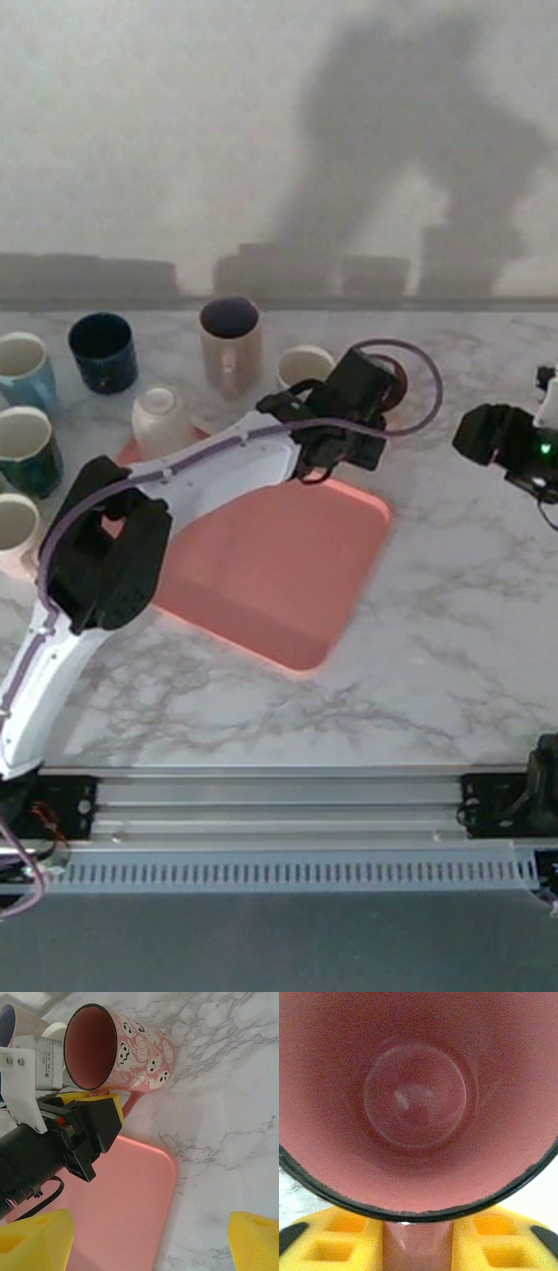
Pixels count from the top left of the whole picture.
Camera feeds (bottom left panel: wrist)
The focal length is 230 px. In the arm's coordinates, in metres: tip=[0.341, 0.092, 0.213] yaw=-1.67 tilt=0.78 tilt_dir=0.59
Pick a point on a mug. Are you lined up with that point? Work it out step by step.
Mug: pixel (137, 1047)
Going straight down, the gripper lands at: (245, 1186)
Error right in the picture ≈ -0.080 m
Error up in the picture ≈ 0.147 m
Picture right, in the arm's axes = (cos(yaw), sin(yaw)) = (cos(-1.67), sin(-1.67)) = (-0.099, -0.995)
Picture up, in the arm's axes = (-sin(yaw), cos(yaw)) = (0.995, -0.099)
Move = error right * picture right + error up * picture up = -0.080 * (-0.099, -0.995) + 0.147 * (0.995, -0.099) = (0.154, 0.065) m
Target = tip + move = (0.341, 0.092) + (0.154, 0.065) = (0.495, 0.157) m
Length of the move = sqrt(0.154^2 + 0.065^2) = 0.167 m
Lined up (within 0.02 m)? 0.167 >= 0.02, so no
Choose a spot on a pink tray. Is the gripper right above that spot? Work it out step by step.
Pink tray: pixel (120, 1207)
Going straight down, the gripper lands at: (245, 1186)
Error right in the picture ≈ -0.180 m
Error up in the picture ≈ -0.039 m
Picture right, in the arm's axes = (cos(yaw), sin(yaw)) = (cos(-1.67), sin(-1.67)) = (-0.099, -0.995)
Picture up, in the arm's axes = (-sin(yaw), cos(yaw)) = (0.995, -0.099)
Move = error right * picture right + error up * picture up = -0.180 * (-0.099, -0.995) + (-0.039) * (0.995, -0.099) = (-0.021, 0.183) m
Target = tip + move = (0.341, 0.092) + (-0.021, 0.183) = (0.320, 0.275) m
Length of the move = sqrt((-0.021)^2 + 0.183^2) = 0.184 m
Lined up (within 0.02 m)? 0.184 >= 0.02, so no
